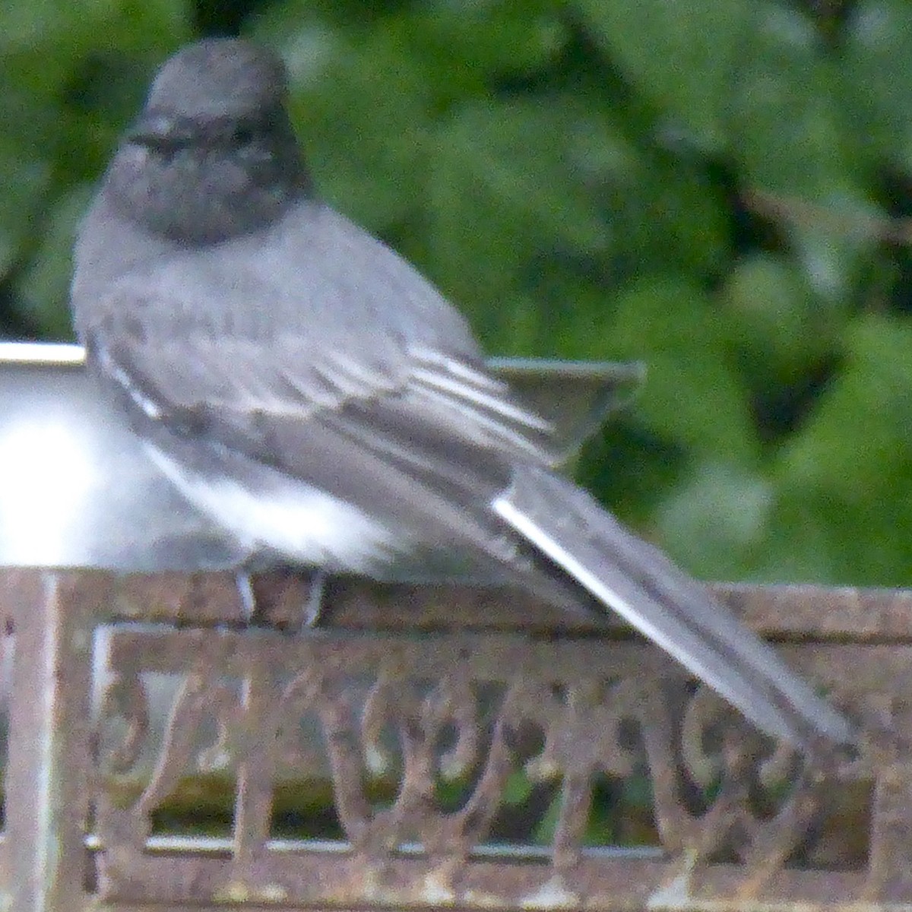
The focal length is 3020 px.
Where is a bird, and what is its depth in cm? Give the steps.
Location: (349, 388)
Opposite edges: (109, 175), (815, 749)
Span in the image = sqrt((815 - 109)^2 + (749 - 175)^2) = 910 px
Actual span: about 14.7 cm
Distance from the camera = focal length * actual span / span in the image = 3020 * 14.7 / 910 = 48.8 cm
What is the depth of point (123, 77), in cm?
60.6
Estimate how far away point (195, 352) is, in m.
0.51
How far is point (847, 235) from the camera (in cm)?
61.2
